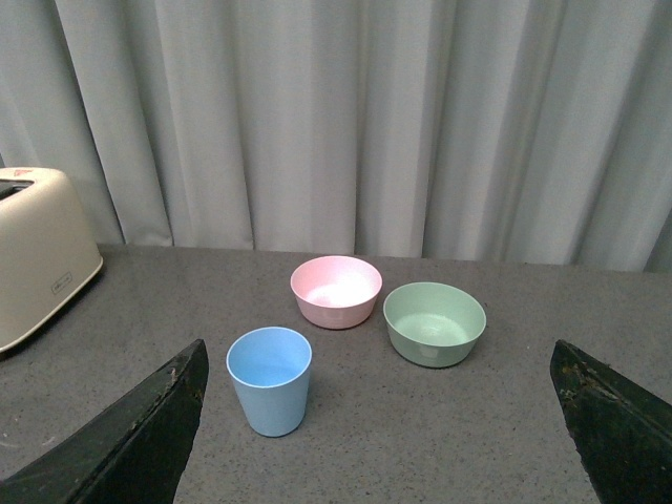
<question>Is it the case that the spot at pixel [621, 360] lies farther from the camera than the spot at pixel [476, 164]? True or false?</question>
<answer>false</answer>
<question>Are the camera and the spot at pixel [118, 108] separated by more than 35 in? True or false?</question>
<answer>false</answer>
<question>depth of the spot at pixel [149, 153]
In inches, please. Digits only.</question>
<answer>25.0</answer>
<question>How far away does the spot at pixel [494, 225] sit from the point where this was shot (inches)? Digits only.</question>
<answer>26.9</answer>
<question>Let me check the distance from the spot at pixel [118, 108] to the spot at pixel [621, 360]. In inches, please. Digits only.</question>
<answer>28.5</answer>
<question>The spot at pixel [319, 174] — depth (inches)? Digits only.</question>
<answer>24.5</answer>
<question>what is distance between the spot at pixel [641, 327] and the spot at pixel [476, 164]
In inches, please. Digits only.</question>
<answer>12.3</answer>
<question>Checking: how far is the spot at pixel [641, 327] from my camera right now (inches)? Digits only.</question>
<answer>21.4</answer>
